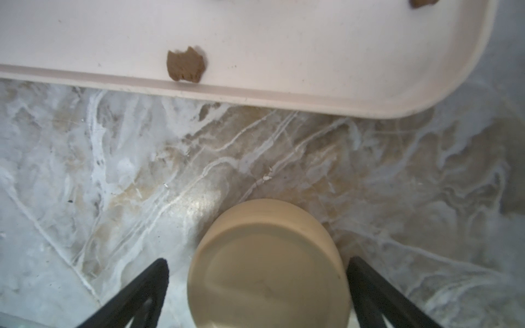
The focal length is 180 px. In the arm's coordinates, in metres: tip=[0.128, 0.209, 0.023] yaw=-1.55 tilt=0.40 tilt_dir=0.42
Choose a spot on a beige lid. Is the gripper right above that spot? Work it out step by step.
Beige lid: pixel (270, 284)
Where the gripper would land: (259, 267)
Offset right in the image ≈ 0.006 m
Offset up in the image ≈ -0.004 m
Image right, in the arm's axes = (cos(yaw), sin(yaw)) = (cos(-1.55), sin(-1.55)) = (0.021, -1.000)
Image up, in the arm's axes = (-sin(yaw), cos(yaw)) = (1.000, 0.021)
Move = offset right × image right + offset up × image up = 0.006 × (0.021, -1.000) + (-0.004) × (1.000, 0.021) = (-0.004, -0.006) m
Target = tip + move = (0.128, 0.209) + (-0.004, -0.006) = (0.124, 0.203) m
Length of the move = √((-0.004)² + (-0.006)²) = 0.007 m
Lined up (within 0.02 m)? 0.007 < 0.02, so yes
